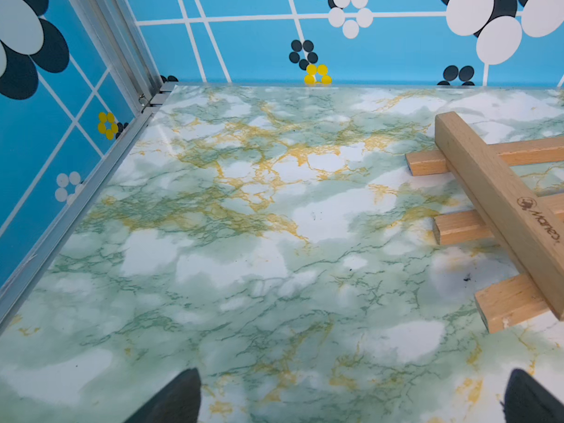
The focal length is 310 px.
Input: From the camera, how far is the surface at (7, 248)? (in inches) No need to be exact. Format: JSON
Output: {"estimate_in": 13}
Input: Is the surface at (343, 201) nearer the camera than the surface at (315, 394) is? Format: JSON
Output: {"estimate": false}
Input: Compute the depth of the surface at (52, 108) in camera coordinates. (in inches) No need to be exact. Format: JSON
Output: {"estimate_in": 15}
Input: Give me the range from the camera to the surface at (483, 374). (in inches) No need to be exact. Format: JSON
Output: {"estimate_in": 7}
